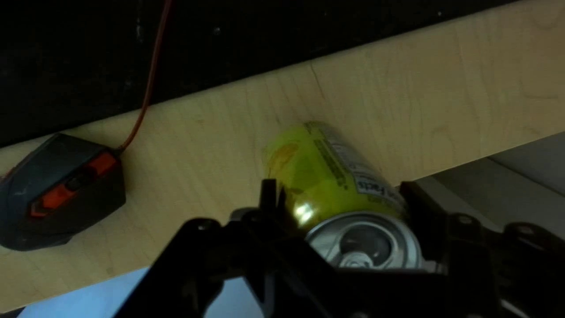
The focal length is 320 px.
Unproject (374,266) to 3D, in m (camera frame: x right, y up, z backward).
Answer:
(0.038, -0.044, -0.133)

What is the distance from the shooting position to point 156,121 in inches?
9.19

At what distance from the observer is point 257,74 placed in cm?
22.7

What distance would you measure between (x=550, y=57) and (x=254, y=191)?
25.1 centimetres

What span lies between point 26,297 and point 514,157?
92.8 cm

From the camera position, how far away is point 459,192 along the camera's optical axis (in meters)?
0.755

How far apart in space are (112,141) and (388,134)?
0.208 meters

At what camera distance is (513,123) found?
10.48 inches

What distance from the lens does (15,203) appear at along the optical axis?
0.212 m

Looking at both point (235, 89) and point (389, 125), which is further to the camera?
point (389, 125)

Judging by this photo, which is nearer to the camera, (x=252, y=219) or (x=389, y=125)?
(x=252, y=219)

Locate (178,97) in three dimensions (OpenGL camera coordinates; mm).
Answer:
(-74, 44, -229)

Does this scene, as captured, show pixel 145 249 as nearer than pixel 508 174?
Yes

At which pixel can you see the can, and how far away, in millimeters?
(318, 172), 153 millimeters

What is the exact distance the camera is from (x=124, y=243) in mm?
268

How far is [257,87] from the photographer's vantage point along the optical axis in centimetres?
23.2

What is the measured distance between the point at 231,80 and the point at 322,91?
66 mm

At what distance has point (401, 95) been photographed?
0.247 m
